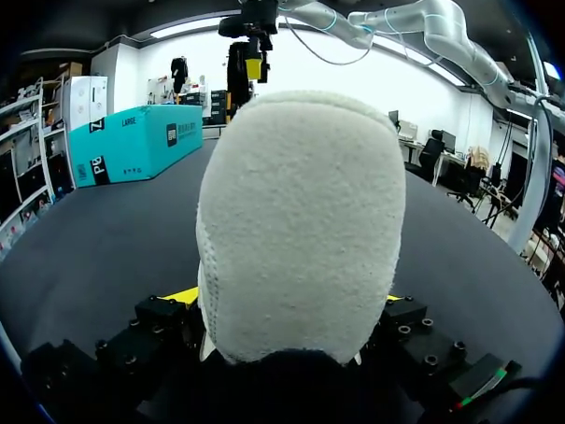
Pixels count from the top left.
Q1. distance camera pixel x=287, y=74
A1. approximately 8.3 ft

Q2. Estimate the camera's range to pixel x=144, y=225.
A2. approximately 0.6 ft

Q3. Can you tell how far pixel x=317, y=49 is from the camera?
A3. approximately 7.7 ft

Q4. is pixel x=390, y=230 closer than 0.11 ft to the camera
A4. nope

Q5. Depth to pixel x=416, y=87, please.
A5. approximately 8.4 ft

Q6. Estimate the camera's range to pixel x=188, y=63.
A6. approximately 7.4 ft

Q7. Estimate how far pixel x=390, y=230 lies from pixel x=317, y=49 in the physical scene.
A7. approximately 11.6 ft

